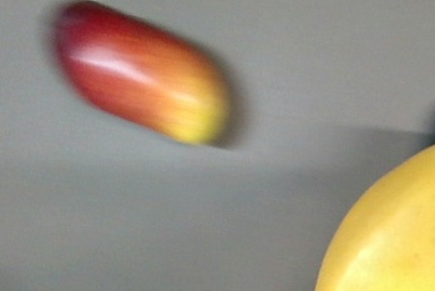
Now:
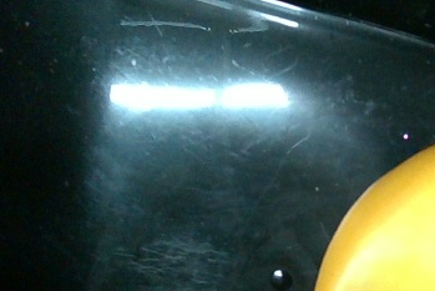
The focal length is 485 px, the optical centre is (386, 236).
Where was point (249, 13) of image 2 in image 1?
out of view
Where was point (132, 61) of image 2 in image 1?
out of view
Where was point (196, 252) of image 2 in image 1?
out of view
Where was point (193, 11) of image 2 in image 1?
out of view
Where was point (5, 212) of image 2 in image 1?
out of view
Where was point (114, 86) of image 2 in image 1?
out of view
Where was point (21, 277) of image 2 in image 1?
out of view
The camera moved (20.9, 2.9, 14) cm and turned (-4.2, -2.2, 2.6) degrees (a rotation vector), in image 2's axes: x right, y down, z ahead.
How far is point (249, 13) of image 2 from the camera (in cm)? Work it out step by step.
In image 1: out of view, so can't triangulate
Depth by eye ≈ 18.5 cm
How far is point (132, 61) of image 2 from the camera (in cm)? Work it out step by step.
In image 1: out of view, so can't triangulate
Depth by eye ≈ 19.3 cm
